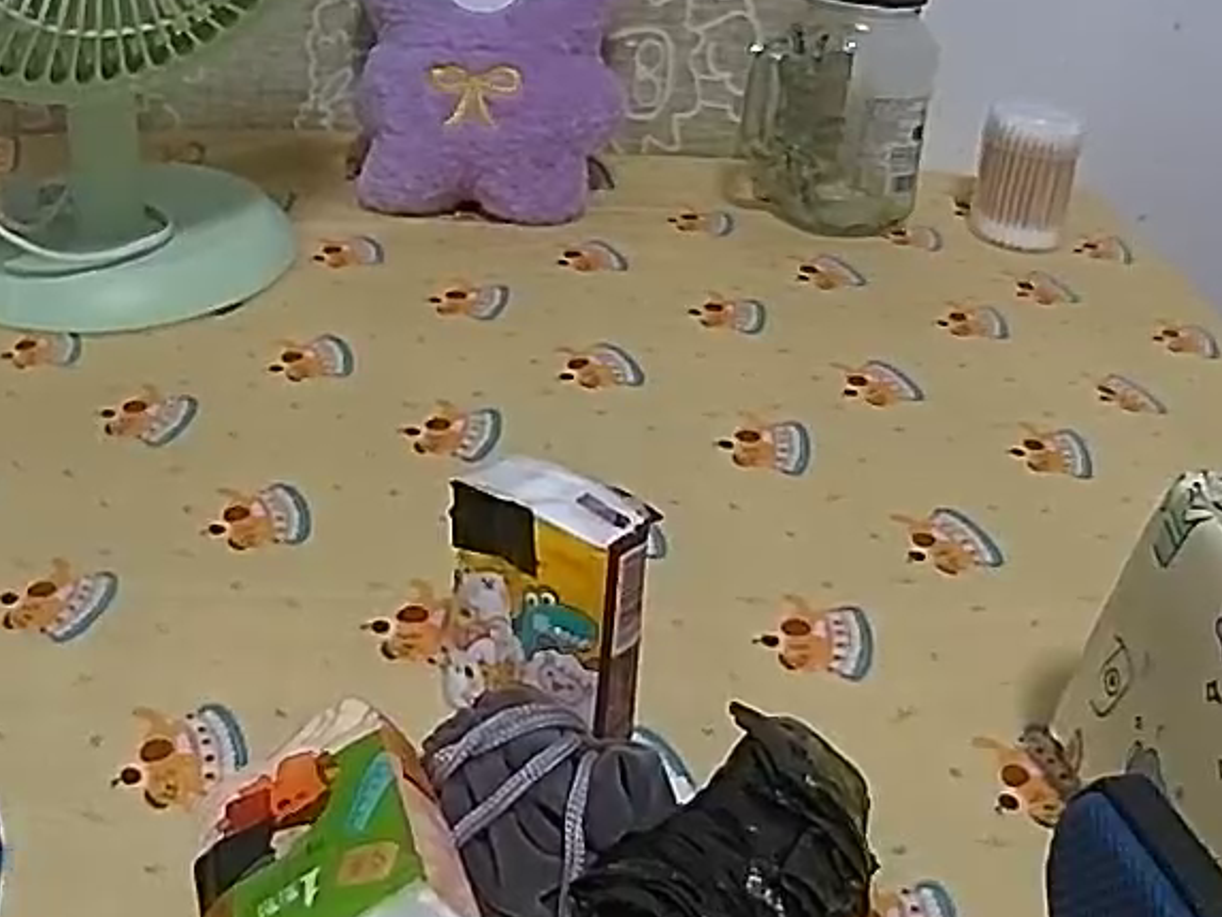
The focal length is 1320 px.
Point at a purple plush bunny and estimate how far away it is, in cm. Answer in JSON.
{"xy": [483, 35], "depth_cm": 63.9}
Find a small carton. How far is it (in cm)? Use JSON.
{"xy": [551, 589], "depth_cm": 31.7}
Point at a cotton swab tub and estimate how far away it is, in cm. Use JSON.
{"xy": [1024, 173], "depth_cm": 67.3}
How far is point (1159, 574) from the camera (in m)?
0.285
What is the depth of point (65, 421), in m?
0.480
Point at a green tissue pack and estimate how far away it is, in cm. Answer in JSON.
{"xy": [338, 873], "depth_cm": 24.8}
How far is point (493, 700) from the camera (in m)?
0.305
